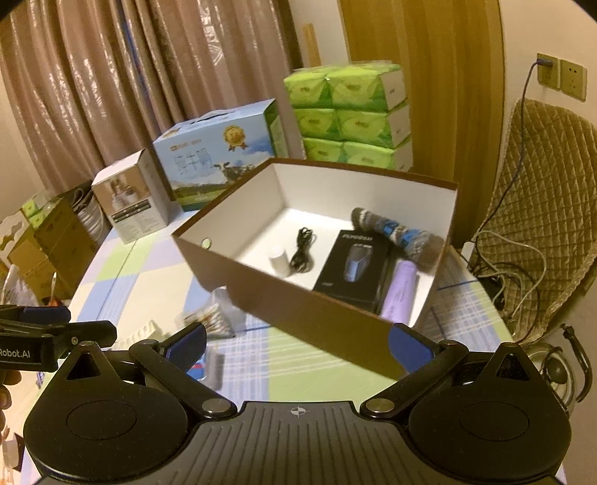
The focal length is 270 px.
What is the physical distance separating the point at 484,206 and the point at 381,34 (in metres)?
0.71

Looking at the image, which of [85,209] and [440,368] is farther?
[85,209]

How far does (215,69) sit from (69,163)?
1144 mm

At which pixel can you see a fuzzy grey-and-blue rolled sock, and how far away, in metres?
(396,233), 0.369 metres

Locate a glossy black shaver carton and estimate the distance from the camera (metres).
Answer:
(355, 267), 0.360 metres

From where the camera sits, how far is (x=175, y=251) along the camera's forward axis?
1.819ft

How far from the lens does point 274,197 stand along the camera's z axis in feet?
1.80

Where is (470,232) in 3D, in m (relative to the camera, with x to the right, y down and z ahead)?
(0.665, -0.102, 0.930)

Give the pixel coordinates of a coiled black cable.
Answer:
(303, 252)

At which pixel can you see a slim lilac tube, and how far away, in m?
(401,295), 0.340 m

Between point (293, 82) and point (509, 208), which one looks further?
point (509, 208)

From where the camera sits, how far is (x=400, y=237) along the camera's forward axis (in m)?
0.36

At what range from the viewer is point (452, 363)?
0.07m

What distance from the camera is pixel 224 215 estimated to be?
45.2cm

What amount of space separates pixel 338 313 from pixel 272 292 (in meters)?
0.08

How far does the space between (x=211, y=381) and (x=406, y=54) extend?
787 millimetres

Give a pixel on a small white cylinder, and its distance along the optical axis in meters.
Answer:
[280, 259], 0.413 meters

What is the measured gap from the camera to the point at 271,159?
507 mm

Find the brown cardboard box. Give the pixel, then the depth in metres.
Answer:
(310, 317), 0.286 metres

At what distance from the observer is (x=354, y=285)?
1.114 ft

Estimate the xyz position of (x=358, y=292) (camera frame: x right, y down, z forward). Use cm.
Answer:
(7.3, 4.0, 33.1)

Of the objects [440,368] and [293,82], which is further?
[293,82]

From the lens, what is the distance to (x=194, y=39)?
1.01m
